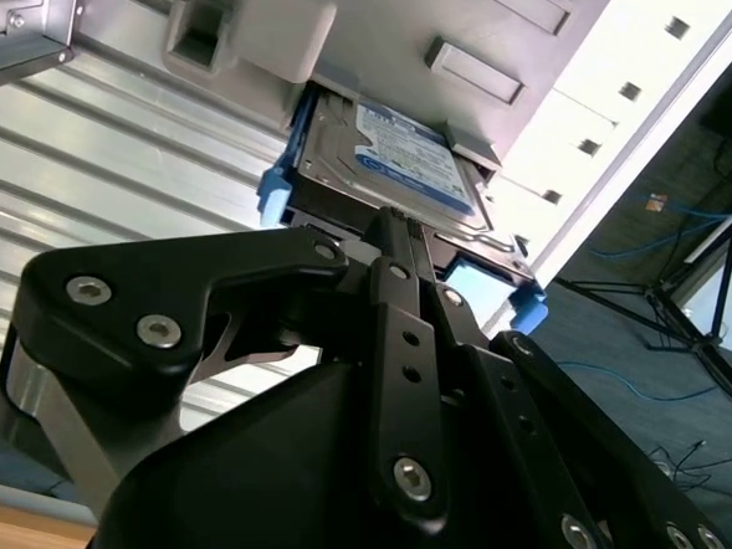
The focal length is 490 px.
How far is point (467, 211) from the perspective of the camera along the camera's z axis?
21.1cm

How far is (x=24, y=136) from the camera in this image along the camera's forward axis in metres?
0.316

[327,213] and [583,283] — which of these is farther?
[583,283]

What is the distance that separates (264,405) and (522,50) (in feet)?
0.902

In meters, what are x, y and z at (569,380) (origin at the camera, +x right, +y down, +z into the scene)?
(0.047, 0.025, 0.114)

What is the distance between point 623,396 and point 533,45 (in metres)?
1.598

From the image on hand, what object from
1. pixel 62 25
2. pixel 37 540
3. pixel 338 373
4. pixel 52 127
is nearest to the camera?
pixel 338 373

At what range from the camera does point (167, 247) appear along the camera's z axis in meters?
0.091

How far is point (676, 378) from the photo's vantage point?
155.1cm

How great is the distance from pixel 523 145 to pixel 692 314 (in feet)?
3.921

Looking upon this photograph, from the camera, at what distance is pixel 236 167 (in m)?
0.329

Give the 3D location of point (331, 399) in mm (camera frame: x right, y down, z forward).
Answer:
(-6, 21, 81)

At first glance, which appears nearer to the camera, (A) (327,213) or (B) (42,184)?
(A) (327,213)

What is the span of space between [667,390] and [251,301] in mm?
1821

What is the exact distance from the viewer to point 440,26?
274 mm

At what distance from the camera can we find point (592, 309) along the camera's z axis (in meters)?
1.413

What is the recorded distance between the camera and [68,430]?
0.072m

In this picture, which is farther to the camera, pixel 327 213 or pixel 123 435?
pixel 327 213

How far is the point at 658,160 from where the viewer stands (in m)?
1.159

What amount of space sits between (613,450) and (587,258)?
1332 mm

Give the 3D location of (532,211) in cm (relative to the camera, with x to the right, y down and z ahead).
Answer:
(11.8, -4.5, 35.0)

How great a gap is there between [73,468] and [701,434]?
6.859ft

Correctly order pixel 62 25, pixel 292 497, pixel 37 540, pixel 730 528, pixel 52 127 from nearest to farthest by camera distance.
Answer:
pixel 292 497 < pixel 62 25 < pixel 52 127 < pixel 37 540 < pixel 730 528
